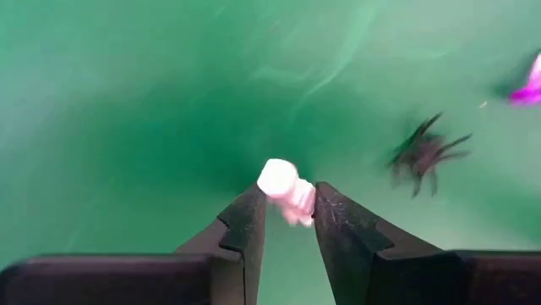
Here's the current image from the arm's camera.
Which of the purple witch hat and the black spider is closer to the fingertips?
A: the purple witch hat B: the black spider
B

